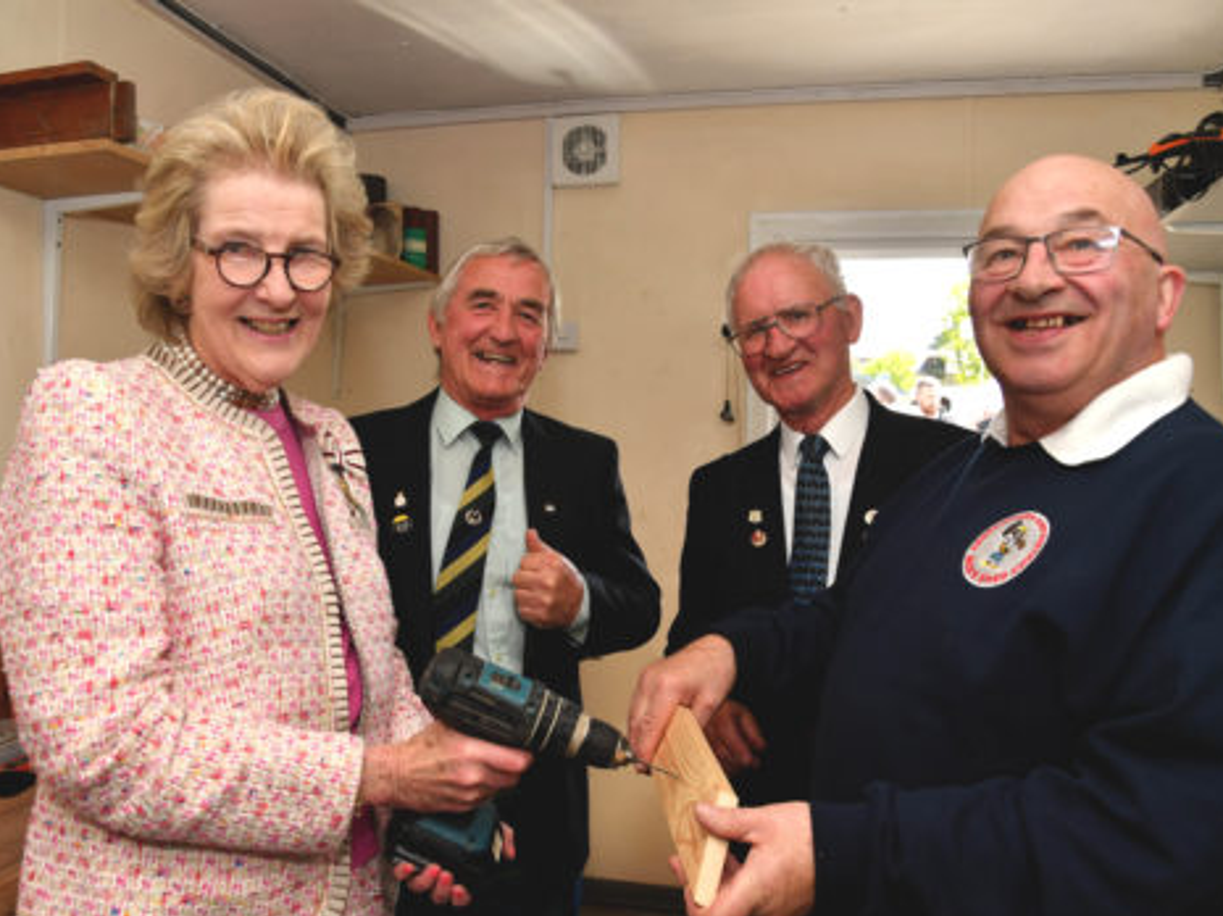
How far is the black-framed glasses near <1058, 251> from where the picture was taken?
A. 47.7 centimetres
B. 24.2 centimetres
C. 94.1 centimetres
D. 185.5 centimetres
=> C
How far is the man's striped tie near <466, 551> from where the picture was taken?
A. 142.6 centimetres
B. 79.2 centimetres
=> A
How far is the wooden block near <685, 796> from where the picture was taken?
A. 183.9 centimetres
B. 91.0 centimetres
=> B
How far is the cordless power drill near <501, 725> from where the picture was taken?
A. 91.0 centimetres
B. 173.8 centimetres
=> A
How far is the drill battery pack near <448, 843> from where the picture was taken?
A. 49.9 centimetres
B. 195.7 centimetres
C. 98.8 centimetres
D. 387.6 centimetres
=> C
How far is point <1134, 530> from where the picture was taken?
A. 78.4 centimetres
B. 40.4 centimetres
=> A
